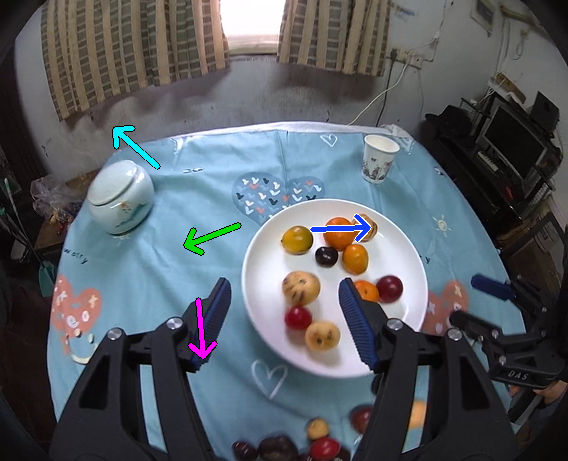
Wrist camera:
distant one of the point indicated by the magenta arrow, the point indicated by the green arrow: the point indicated by the green arrow
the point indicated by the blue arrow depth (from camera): 29.9 centimetres
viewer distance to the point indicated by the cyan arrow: 75.1 centimetres
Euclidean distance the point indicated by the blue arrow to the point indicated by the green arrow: 27.2 centimetres
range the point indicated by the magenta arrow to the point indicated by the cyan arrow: 117.0 centimetres
